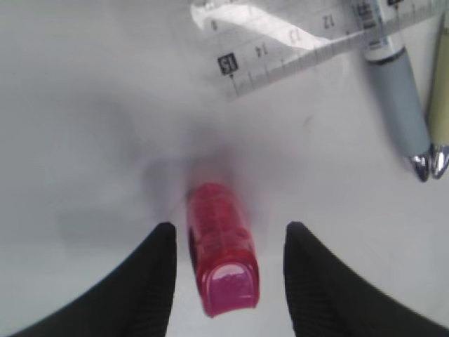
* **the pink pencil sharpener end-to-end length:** 42 mm
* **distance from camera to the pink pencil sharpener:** 99 mm
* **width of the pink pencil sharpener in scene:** 20 mm
